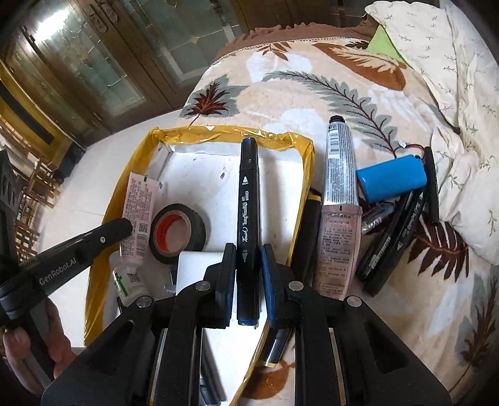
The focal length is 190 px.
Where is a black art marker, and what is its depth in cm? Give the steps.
Position in the image: (249, 200)
Edges: (237, 231), (260, 232)
Span in pixels = sqrt((260 - 237)^2 + (232 - 231)^2) = 23 px
Physical span ≈ 1.6 cm
Depth = focal length * physical span / span in pixels = 190 * 1.6 / 23 = 13.2 cm
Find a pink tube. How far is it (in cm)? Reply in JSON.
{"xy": [139, 209], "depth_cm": 17.9}
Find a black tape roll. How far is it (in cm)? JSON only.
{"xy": [178, 231], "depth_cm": 18.6}
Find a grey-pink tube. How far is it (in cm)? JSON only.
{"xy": [340, 194], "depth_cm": 15.4}
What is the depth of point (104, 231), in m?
0.13
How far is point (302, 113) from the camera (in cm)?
20.3
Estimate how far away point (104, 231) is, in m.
0.13
